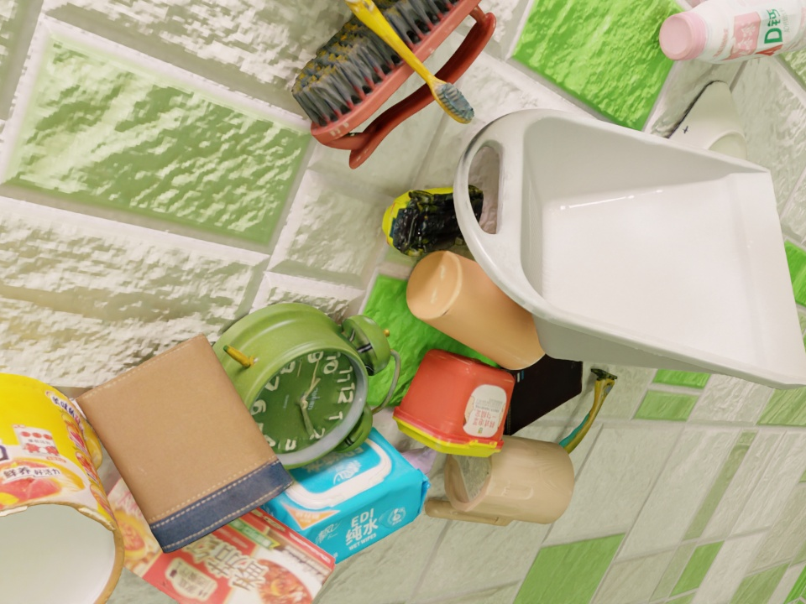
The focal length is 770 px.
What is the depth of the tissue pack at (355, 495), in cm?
60.8
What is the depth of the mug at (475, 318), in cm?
64.7
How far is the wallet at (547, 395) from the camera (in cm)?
81.0
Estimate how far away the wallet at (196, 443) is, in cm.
48.4
